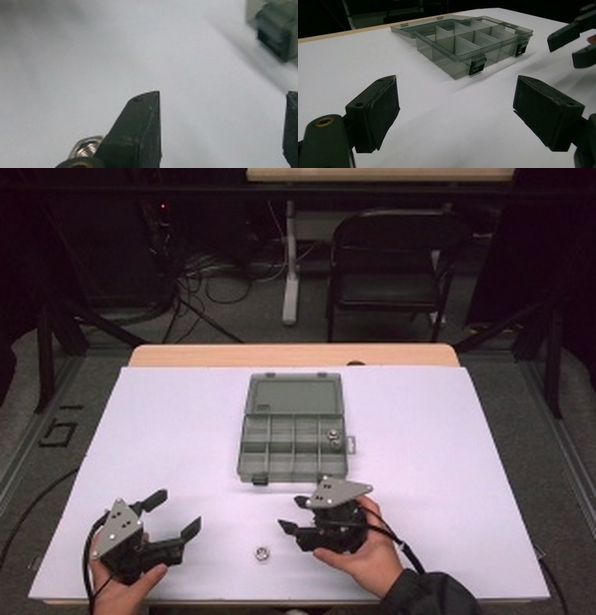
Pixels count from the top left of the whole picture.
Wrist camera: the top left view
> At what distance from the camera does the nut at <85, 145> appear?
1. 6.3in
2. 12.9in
1
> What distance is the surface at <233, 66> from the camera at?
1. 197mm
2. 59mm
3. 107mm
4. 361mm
1
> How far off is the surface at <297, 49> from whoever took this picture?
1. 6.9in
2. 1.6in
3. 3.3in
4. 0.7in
1
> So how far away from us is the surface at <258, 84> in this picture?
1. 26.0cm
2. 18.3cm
2
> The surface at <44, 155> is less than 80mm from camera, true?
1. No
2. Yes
1
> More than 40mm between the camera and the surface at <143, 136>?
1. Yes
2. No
1
